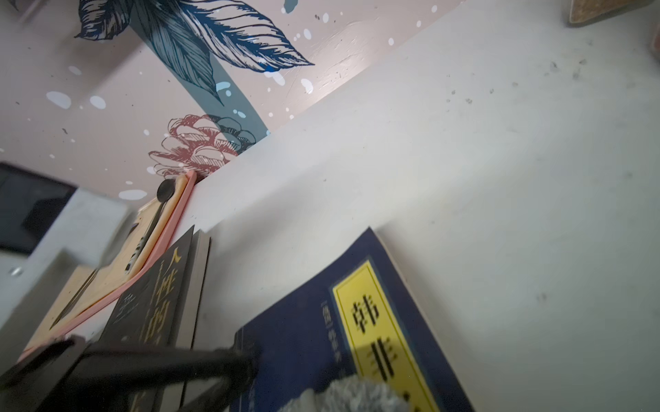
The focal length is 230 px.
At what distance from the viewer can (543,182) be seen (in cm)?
10.9

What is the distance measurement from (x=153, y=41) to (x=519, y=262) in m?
0.496

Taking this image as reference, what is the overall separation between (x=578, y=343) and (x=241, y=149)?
0.490 metres

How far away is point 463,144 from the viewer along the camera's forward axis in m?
0.151

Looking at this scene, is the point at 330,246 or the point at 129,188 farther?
the point at 129,188

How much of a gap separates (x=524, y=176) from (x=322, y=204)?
0.131 m

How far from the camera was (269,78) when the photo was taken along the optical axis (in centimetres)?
39.1

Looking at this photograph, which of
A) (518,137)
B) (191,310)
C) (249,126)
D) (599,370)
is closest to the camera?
(599,370)

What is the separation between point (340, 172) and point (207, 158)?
0.380 metres

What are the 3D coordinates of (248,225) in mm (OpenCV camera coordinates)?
(-83, 19, 246)

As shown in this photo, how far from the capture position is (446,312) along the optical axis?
0.100 metres

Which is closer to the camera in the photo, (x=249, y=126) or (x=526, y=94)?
(x=526, y=94)

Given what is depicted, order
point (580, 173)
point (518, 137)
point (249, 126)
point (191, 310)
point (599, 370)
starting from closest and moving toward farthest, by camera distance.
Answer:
point (599, 370)
point (580, 173)
point (518, 137)
point (191, 310)
point (249, 126)

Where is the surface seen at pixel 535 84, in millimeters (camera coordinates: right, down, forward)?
(138, -75, 152)

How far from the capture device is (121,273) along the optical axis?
0.343 metres

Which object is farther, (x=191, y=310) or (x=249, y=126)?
(x=249, y=126)

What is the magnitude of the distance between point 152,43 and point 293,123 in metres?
0.234

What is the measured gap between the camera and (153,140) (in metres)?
0.445

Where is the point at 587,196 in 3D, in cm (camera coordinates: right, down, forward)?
(10.9, -0.4, 9.6)

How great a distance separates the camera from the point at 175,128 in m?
0.434

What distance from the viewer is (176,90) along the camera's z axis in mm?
393

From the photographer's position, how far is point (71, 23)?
322 millimetres

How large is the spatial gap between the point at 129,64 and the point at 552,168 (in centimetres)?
52.9
